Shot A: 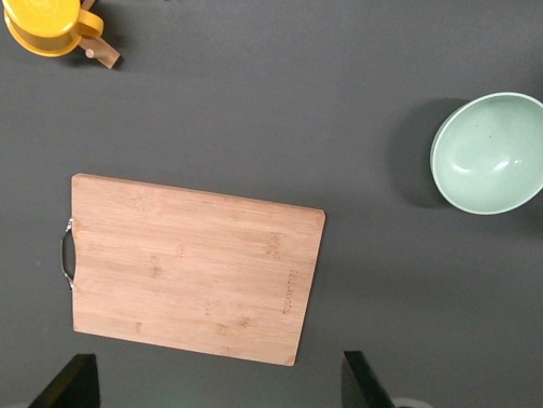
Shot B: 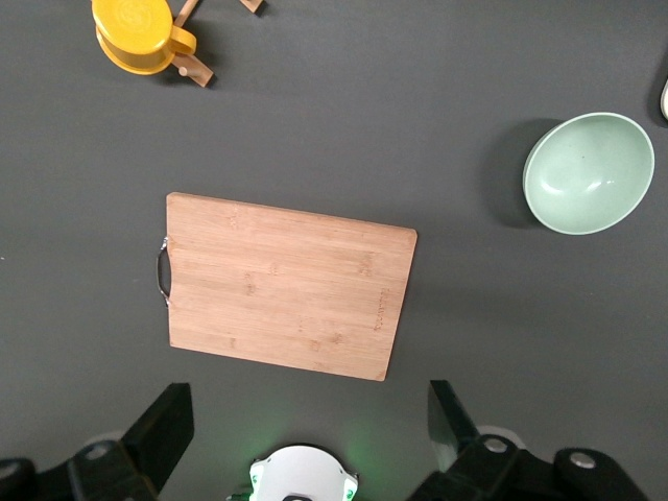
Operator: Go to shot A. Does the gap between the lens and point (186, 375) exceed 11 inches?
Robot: yes
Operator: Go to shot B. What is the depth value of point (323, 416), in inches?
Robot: Its depth is about 25.7 inches.
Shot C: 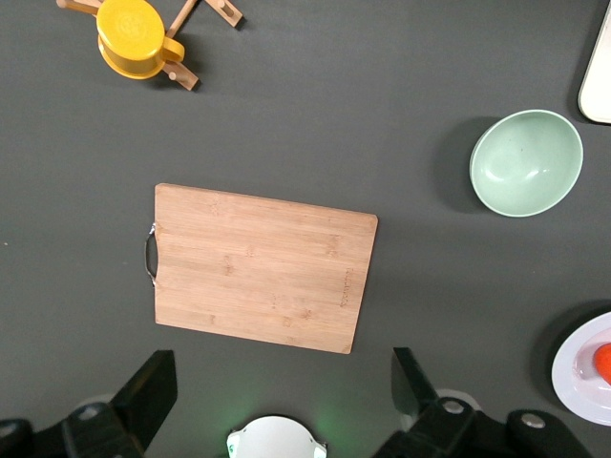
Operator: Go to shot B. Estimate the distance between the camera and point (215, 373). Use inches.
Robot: Around 25.0 inches.
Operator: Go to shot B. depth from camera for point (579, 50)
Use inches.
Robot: The camera is 17.5 inches from point (579, 50).
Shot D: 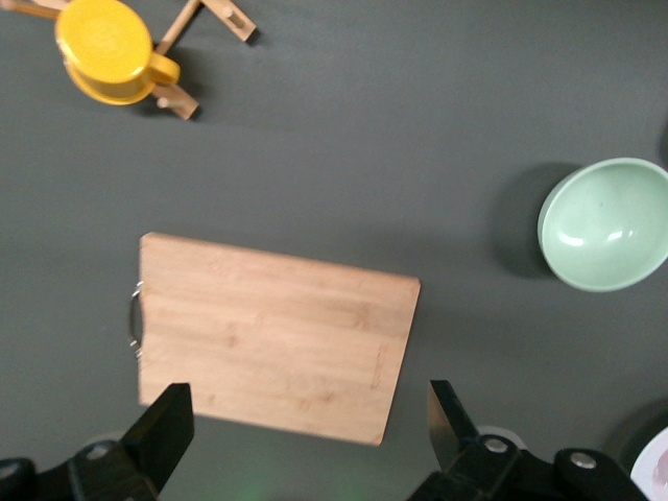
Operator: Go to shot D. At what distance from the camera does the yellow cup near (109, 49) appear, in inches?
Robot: I'd say 12.9 inches.
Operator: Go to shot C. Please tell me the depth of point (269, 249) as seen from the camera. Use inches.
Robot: I'd say 22.0 inches.
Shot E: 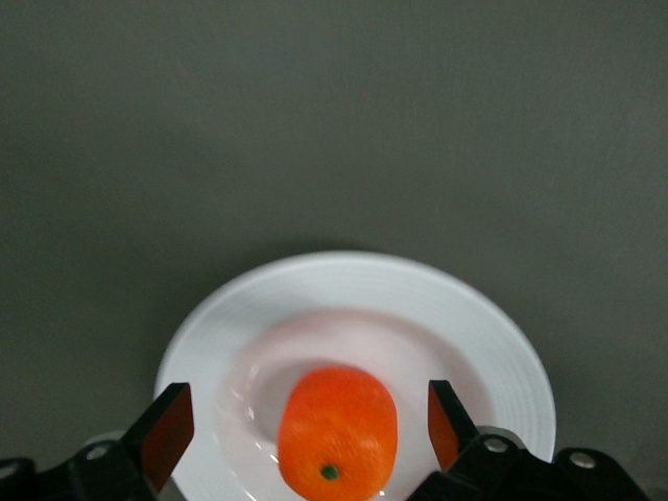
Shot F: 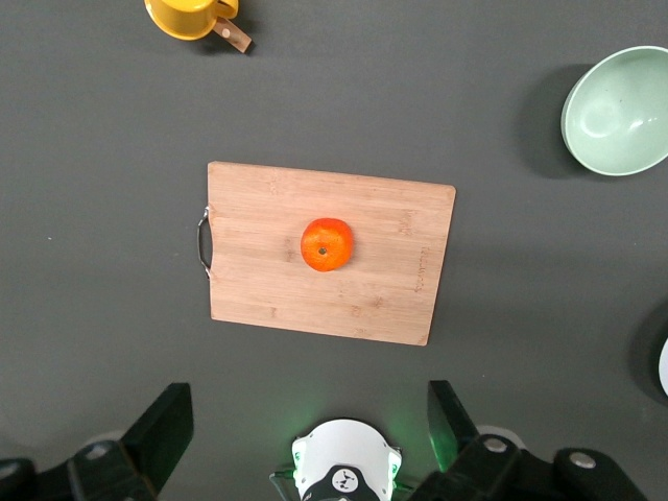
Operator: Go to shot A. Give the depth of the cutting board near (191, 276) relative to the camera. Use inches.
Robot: It's roughly 22.1 inches from the lens.
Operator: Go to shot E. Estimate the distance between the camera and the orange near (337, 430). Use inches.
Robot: Roughly 7.6 inches from the viewpoint.
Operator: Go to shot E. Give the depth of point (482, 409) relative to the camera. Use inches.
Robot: That's 8.8 inches.
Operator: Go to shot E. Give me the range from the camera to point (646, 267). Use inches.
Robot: 8.3 inches, roughly.
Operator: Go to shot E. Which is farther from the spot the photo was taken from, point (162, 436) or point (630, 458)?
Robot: Point (630, 458) is further away.
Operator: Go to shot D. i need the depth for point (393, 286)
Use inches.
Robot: It's roughly 18.6 inches from the lens.
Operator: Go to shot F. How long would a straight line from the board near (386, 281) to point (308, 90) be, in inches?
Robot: It's about 10.8 inches.
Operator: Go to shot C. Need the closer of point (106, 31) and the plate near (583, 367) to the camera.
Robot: It looks like point (106, 31) is nearer.
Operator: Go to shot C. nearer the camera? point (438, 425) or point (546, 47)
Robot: It looks like point (438, 425) is nearer.
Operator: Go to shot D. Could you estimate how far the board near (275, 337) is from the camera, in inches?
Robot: It's roughly 19.6 inches from the lens.
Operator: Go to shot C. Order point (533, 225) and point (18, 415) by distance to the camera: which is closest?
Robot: Looks like point (533, 225).
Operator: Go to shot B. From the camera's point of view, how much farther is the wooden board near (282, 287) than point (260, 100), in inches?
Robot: The wooden board near (282, 287) is 2.9 inches farther back.
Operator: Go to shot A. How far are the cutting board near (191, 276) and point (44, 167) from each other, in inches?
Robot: Best guess: 9.5 inches.
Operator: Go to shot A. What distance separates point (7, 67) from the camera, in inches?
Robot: Looks like 19.6 inches.
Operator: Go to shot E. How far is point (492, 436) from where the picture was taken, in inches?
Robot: Looks like 4.2 inches.
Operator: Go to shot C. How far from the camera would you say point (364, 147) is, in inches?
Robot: Its depth is about 20.4 inches.
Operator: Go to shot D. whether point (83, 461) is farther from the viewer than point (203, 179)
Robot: no
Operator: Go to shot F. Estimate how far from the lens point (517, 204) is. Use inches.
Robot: The camera is 21.0 inches from point (517, 204).
